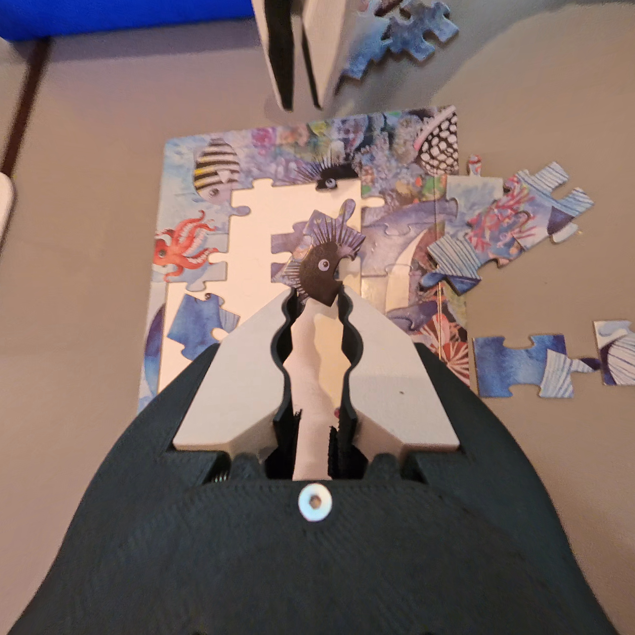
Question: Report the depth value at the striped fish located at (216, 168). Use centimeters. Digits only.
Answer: 20.4

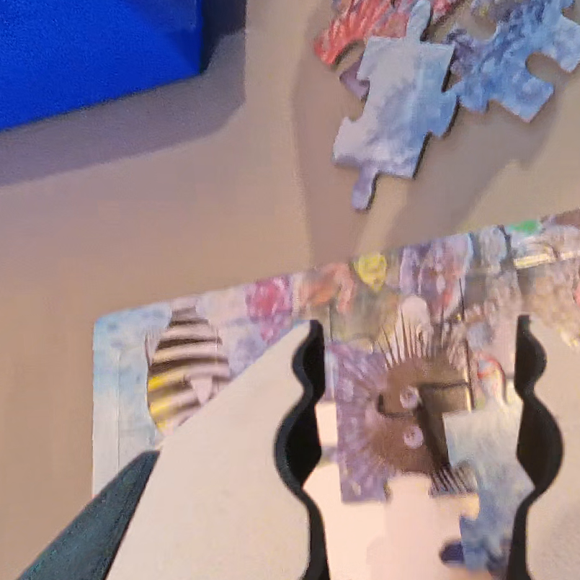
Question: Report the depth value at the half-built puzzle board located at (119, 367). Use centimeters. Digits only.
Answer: 25.0

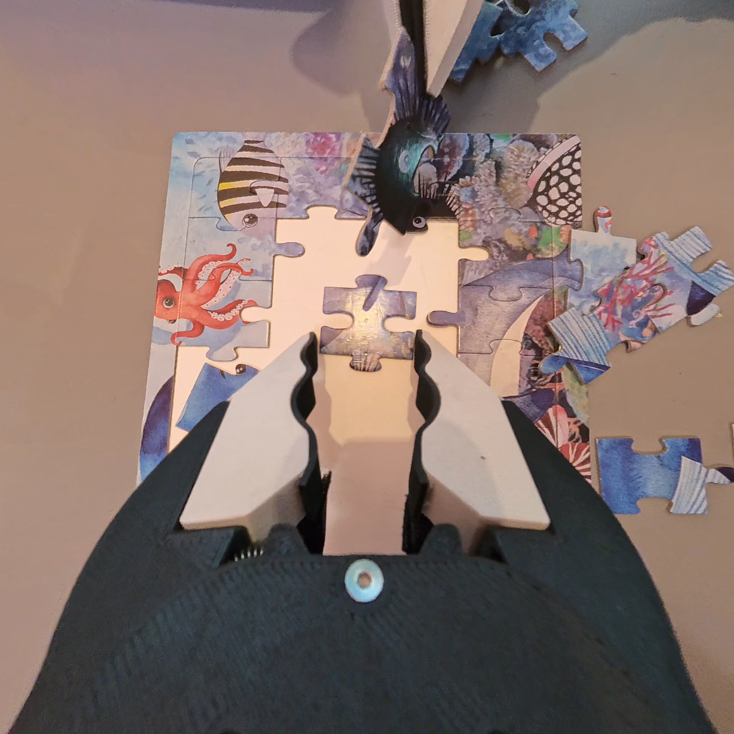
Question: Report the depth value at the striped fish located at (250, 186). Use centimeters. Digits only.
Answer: 16.5

